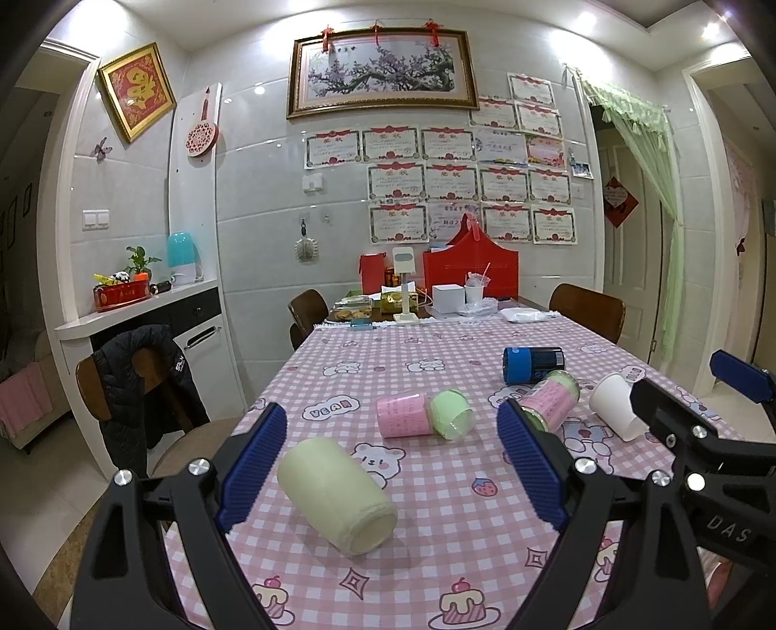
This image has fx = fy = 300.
> Is the white cup at pixel (614, 405) closer to the image's right edge than to its left edge?
yes
> Would moving the green cup at pixel (451, 414) leftward in the camera view bring it horizontally closer to the white cup at pixel (614, 405)?
no
